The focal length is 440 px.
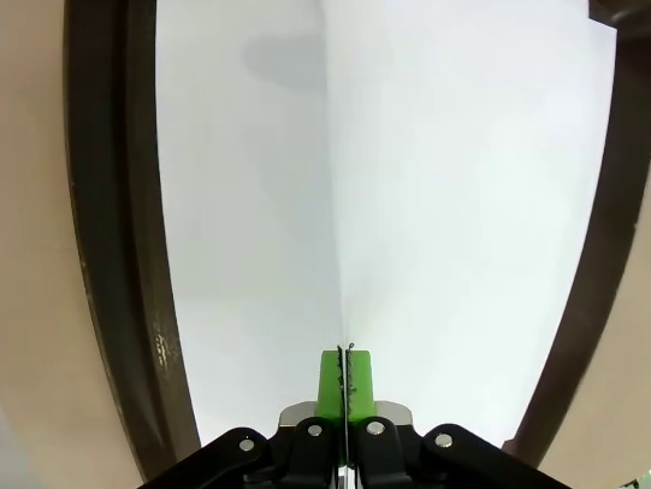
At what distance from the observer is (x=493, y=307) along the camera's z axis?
0.241 m

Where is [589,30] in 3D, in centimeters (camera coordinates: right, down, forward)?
(14.1, -11.4, 18.2)

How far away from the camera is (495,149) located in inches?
7.94

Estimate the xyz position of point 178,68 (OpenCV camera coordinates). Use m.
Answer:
(-0.061, -0.073, 0.163)

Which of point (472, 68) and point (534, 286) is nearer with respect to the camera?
point (472, 68)

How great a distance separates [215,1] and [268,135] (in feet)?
0.205

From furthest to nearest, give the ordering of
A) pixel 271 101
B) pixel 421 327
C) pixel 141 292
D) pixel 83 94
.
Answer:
pixel 421 327 → pixel 141 292 → pixel 271 101 → pixel 83 94

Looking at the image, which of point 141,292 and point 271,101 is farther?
point 141,292

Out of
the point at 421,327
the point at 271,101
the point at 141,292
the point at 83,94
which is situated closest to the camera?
the point at 83,94

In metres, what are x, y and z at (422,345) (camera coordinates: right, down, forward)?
(0.056, 0.058, 0.241)

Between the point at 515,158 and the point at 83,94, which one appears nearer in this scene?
the point at 83,94

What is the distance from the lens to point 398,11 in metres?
0.168

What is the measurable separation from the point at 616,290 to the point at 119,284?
27.9 cm

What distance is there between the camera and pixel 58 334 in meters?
0.203

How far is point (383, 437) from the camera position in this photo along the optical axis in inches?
3.78

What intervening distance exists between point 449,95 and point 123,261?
170 mm

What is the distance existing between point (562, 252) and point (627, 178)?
60 millimetres

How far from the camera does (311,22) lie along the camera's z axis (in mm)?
165

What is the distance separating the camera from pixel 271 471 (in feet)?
0.303

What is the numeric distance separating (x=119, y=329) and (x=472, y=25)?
0.221 metres

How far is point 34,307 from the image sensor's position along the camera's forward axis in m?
0.195

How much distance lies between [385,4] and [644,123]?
0.158 metres

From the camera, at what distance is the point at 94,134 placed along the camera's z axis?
0.519 ft
